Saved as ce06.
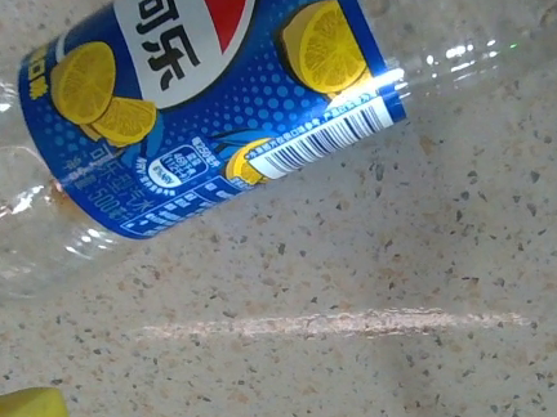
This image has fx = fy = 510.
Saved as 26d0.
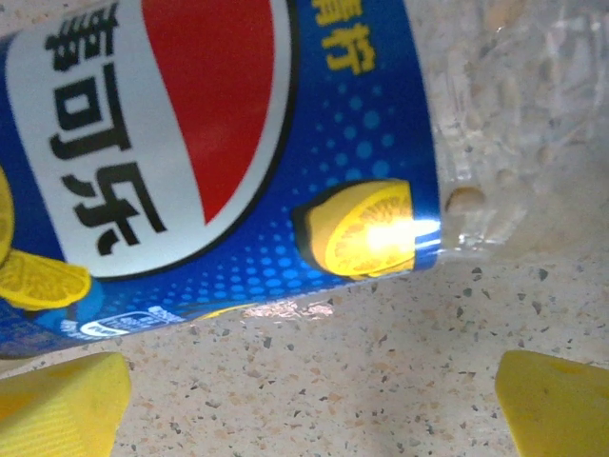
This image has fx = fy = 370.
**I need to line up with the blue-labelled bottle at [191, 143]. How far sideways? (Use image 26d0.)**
left by 1.4 centimeters

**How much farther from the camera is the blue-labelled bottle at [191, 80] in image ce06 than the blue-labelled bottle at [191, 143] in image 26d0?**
6.1 centimeters

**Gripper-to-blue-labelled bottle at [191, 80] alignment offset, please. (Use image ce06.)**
left by 2.6 centimeters, up by 5.3 centimeters

